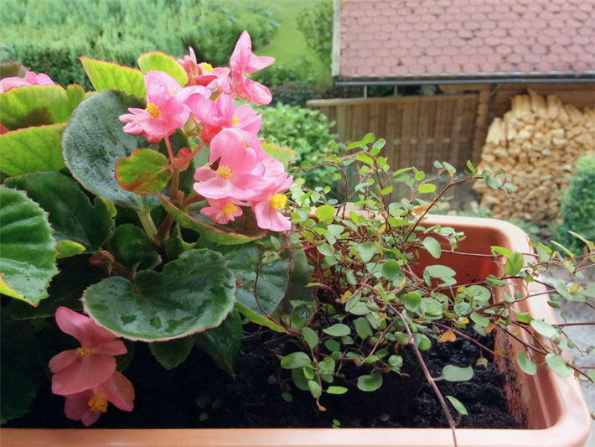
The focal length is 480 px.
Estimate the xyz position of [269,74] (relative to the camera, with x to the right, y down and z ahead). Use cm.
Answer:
(-18, -98, 314)

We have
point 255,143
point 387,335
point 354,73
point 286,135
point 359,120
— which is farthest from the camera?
point 359,120

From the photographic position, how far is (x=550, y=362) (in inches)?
12.0

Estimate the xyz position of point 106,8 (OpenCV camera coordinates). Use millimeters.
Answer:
(-1120, -1255, 2793)

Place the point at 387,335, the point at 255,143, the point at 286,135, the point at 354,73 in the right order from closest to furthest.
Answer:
the point at 255,143
the point at 387,335
the point at 286,135
the point at 354,73

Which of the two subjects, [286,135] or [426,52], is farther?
[426,52]

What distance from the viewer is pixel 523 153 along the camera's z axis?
7.58 ft

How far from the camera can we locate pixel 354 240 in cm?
43

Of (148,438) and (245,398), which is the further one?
(245,398)

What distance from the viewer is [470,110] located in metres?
2.58

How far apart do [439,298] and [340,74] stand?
6.65 feet

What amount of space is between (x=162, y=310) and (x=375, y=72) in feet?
6.87

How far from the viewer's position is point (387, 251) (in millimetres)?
385

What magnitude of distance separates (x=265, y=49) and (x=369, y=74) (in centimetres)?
105

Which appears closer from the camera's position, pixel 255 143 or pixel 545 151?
pixel 255 143

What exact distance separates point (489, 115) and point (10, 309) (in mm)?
2613

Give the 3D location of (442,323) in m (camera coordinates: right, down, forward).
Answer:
(0.14, 0.09, 0.45)

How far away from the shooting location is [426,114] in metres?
2.62

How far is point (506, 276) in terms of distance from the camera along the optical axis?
1.23 ft

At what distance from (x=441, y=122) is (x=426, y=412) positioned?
8.03ft

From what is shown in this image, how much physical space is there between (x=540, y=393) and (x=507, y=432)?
0.07m

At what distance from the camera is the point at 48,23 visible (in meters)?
2.69

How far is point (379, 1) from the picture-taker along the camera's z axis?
8.28ft
